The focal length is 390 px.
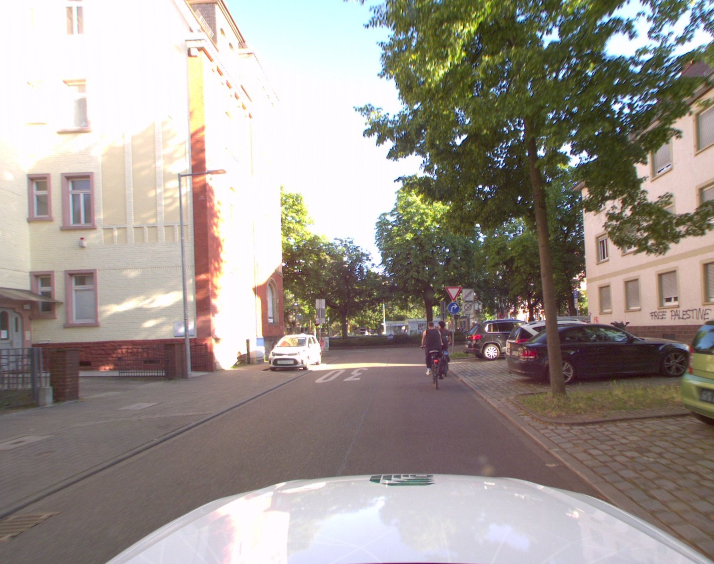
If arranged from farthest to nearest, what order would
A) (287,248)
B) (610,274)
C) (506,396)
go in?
(287,248) → (610,274) → (506,396)

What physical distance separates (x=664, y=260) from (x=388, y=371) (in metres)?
14.0

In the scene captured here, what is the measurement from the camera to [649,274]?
17.8m

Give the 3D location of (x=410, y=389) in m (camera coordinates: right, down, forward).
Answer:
(1.34, 2.66, 9.37)

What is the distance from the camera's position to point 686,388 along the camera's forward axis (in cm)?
446

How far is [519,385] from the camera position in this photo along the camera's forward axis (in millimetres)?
8730

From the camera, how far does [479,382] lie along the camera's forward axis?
9.91 m

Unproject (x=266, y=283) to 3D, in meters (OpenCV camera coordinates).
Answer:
(-5.05, 0.20, 22.94)

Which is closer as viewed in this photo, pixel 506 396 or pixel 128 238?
pixel 506 396

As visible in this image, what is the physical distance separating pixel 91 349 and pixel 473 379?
15.5 m

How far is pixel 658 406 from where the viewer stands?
18.0ft

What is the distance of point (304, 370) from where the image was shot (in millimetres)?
15863

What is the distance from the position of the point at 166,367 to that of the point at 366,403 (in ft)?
38.9

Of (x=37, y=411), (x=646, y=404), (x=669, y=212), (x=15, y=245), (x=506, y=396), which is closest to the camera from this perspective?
(x=646, y=404)

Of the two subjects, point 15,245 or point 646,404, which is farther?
point 15,245

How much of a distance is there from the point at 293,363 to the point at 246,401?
687 cm

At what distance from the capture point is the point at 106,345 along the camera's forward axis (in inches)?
665

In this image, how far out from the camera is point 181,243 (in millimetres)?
17050

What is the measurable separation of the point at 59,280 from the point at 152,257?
399 cm

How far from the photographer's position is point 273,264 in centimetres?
2514

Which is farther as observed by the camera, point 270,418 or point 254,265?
point 254,265

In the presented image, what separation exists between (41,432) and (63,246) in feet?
43.6

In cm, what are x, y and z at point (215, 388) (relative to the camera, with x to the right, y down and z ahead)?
(-396, 303, 1125)
